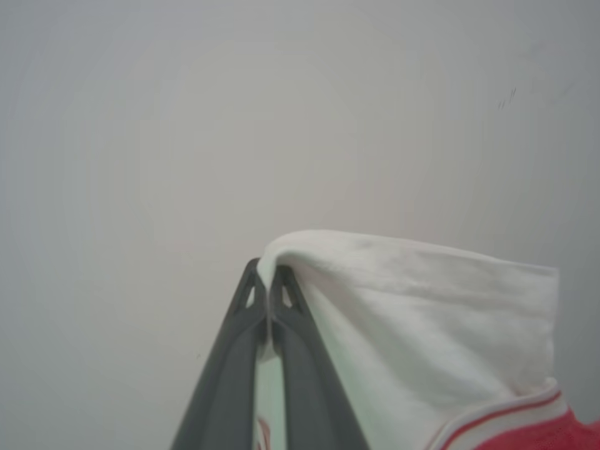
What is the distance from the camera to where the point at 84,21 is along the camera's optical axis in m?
0.279

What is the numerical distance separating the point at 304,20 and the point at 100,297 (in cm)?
36.2

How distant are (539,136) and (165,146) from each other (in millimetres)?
402

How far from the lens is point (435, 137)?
0.333 metres

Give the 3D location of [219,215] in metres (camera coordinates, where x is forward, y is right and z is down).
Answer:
(0.321, -0.086, -0.010)

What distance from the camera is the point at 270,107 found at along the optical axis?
0.308 meters

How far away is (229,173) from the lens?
312 millimetres

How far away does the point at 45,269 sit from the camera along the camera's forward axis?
30.1cm

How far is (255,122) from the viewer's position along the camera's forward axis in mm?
308

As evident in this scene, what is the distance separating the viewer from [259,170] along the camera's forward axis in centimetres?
31.5

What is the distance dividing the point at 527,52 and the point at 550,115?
0.073m

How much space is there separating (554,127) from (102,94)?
1.590ft

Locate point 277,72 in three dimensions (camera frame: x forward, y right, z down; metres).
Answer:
(0.306, -0.023, -0.154)

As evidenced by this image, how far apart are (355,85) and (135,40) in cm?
22.9

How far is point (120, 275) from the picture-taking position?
0.317 metres

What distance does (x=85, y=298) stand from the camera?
1.025 ft

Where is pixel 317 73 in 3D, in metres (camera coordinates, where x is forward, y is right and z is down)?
(0.310, 0.017, -0.154)

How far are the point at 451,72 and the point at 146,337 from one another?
1.421ft
